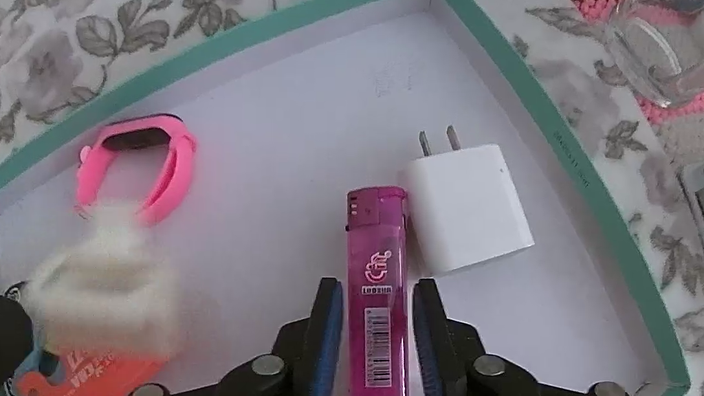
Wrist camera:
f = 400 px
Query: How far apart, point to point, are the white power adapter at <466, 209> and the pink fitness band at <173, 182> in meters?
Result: 0.118 meters
